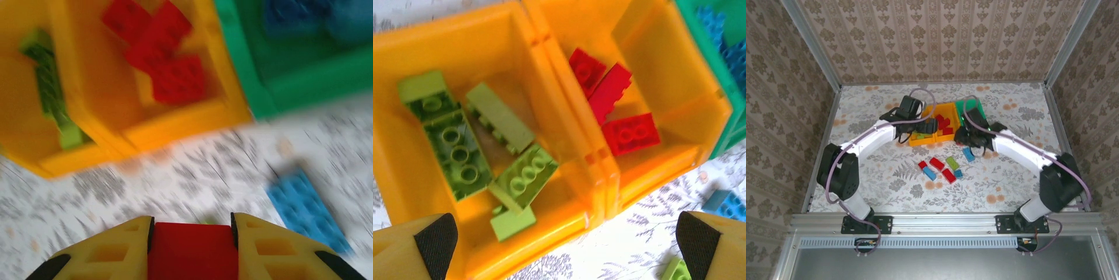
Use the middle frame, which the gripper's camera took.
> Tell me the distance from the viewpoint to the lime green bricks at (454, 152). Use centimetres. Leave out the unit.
17.2
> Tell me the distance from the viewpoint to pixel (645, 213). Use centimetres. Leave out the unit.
23.2
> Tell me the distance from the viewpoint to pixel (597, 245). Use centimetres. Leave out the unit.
21.7
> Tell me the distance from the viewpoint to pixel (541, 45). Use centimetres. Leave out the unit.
15.4
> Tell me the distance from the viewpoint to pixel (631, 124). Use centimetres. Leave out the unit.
21.9
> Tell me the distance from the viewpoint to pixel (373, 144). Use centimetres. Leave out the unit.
12.4
